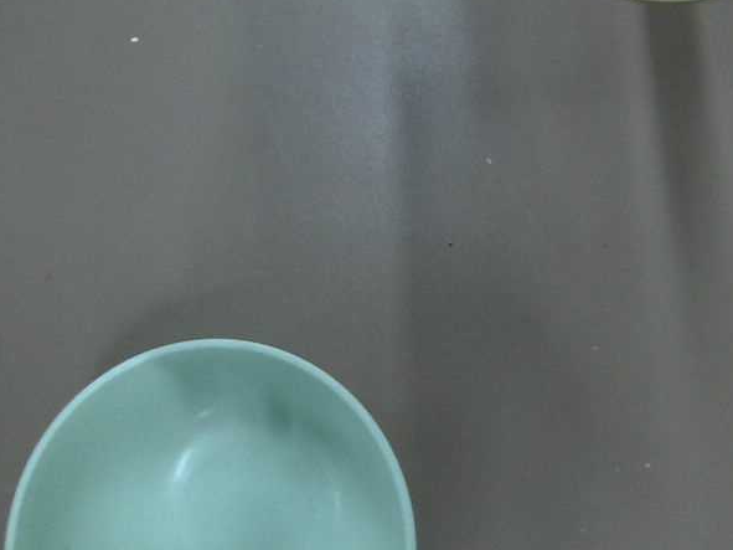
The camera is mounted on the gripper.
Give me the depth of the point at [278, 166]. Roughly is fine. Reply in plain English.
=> From the lens, the point at [278, 166] is about 0.27 m away.
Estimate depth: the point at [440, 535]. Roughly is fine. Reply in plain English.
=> Relative to the camera, the point at [440, 535] sits at a depth of 0.24 m.
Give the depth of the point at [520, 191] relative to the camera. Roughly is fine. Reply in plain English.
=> The distance from the camera to the point at [520, 191] comes out to 0.26 m.
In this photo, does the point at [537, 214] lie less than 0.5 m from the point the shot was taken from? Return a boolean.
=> True
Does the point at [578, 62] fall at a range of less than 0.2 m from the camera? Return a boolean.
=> False
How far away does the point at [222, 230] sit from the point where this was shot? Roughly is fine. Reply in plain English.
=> The camera sees the point at [222, 230] at a depth of 0.26 m.
